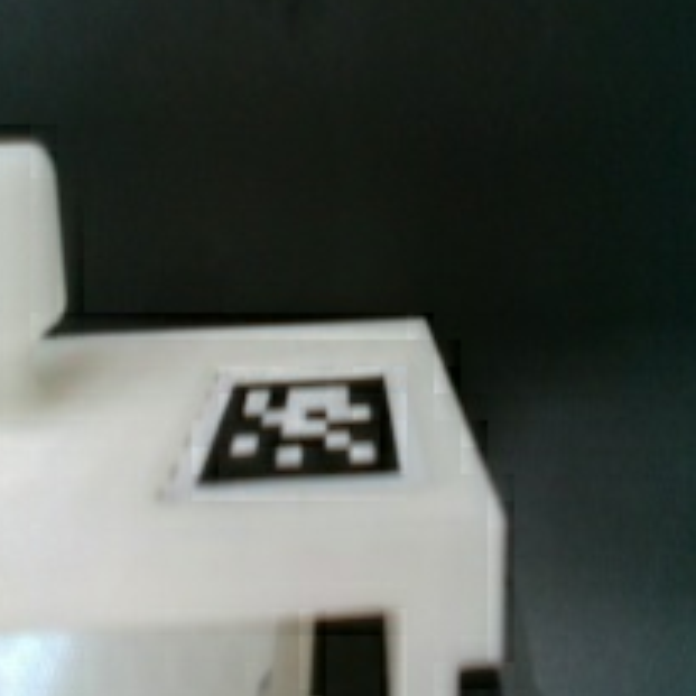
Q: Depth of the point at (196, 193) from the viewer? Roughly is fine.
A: 90 millimeters
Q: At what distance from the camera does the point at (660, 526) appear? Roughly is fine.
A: 99 millimeters
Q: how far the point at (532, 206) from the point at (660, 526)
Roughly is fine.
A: 43 millimeters
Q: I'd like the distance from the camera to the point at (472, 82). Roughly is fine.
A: 88 millimeters
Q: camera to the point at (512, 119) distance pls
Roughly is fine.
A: 89 millimeters
